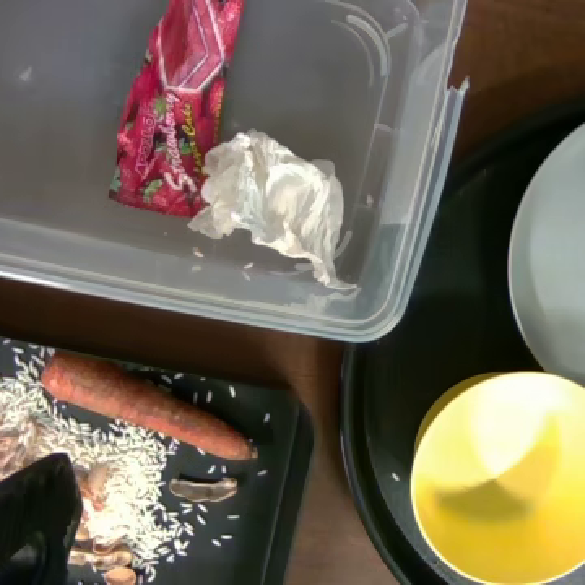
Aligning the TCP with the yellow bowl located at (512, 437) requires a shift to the right.
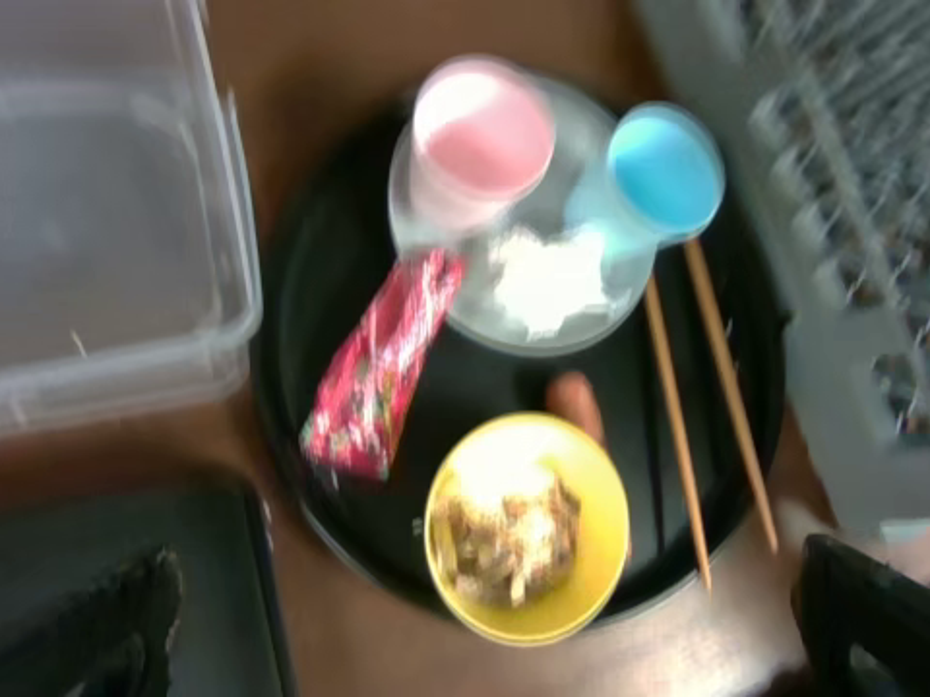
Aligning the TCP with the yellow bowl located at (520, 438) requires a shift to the right.
